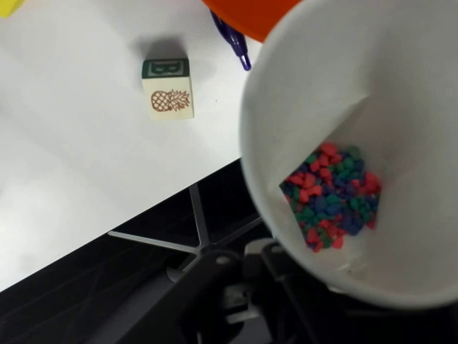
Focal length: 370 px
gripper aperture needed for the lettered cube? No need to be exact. Around 30 millimetres across.
